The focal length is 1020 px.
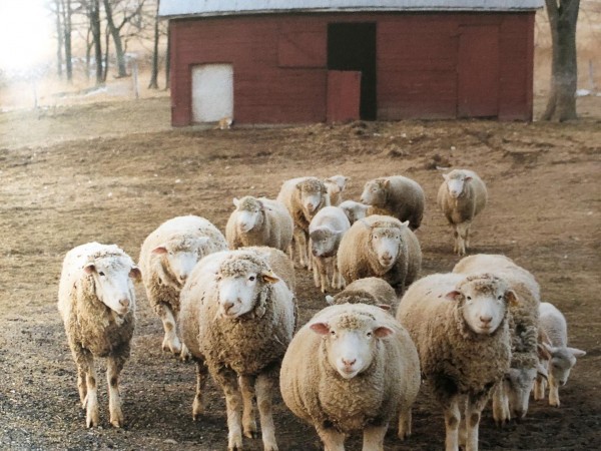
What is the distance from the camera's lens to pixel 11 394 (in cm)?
927

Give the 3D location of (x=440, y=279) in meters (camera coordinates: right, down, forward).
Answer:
(1.24, 0.48, 9.09)

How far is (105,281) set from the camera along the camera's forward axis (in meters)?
8.66

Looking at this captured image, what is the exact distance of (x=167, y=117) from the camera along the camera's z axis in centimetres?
3225

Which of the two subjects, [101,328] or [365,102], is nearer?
[101,328]

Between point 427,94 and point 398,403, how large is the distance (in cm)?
2043

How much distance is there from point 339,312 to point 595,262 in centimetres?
886

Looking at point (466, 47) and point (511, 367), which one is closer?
point (511, 367)

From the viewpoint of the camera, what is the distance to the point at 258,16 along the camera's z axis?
2714 centimetres

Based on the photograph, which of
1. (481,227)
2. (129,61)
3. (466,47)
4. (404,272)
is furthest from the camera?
(129,61)

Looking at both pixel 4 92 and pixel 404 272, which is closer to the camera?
pixel 404 272

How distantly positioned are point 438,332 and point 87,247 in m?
3.63

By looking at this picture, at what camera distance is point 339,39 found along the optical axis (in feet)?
108

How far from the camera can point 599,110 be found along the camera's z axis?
32.6 metres

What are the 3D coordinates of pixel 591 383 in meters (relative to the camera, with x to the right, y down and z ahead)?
(2.83, 1.53, 9.95)

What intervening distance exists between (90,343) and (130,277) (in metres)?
0.67

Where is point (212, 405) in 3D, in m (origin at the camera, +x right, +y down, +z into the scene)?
(-0.80, 1.65, 9.39)

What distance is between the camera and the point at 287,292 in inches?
349

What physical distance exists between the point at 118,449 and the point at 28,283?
703cm

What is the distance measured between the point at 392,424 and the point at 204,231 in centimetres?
333

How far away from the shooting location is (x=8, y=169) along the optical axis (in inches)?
957

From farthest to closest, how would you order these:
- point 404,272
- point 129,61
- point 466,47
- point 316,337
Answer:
point 129,61
point 466,47
point 404,272
point 316,337

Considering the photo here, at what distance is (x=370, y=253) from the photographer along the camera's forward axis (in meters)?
11.4
